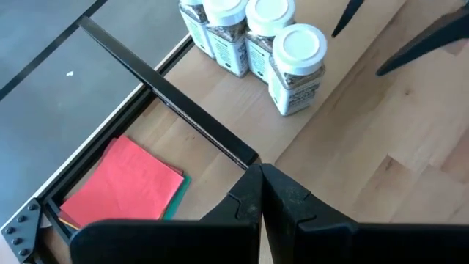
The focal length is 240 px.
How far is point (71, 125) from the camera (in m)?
1.35
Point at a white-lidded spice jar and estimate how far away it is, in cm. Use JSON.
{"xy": [269, 13], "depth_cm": 21.1}
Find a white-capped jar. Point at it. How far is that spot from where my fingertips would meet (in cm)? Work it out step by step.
Where the fingertips would meet: at (258, 175), depth ≈ 11.0 cm
White-capped jar: at (300, 41), depth ≈ 19.8 cm
Forward = object depth − fingertip depth = 19.8 − 11.0 = 8.8 cm
Right of the fingertips ≈ 4.4 cm
Down from the fingertips ≈ -9.7 cm
Straight-line distance = √(forward² + right² + down²) = √(8.8² + 4.4² + (-9.7)²) = 13.8 cm
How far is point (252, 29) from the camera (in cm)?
21.6
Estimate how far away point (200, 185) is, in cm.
32.8
